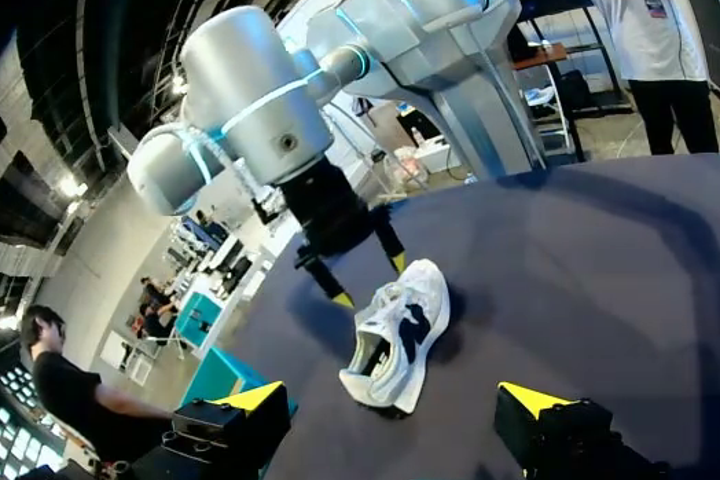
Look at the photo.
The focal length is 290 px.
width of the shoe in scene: 13.0 cm
